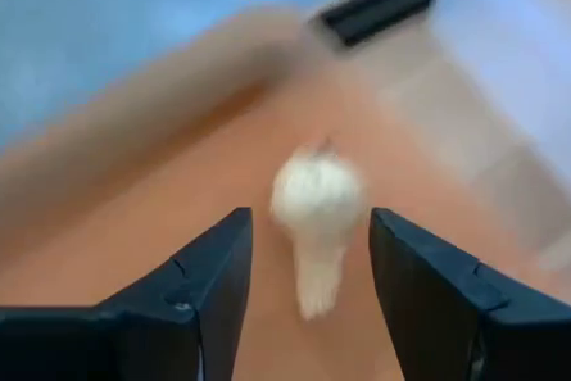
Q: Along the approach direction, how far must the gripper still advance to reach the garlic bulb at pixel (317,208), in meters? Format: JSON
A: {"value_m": 0.059}
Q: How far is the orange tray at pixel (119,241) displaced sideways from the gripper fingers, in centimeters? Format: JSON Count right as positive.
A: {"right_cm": -8.4}
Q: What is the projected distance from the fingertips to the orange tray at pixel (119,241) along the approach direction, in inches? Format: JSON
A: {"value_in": 2.8}
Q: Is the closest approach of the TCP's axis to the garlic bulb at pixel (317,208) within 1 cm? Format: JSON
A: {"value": false}
